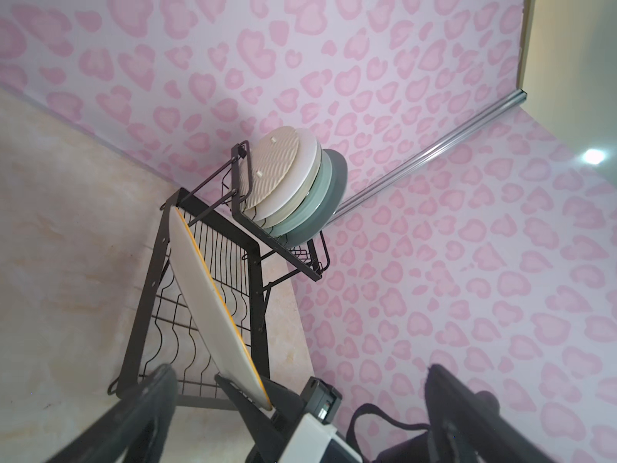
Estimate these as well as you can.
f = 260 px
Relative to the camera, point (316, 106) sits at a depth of 0.689 m.
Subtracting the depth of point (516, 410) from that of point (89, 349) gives -0.275 m.
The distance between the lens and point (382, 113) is 0.772 m.
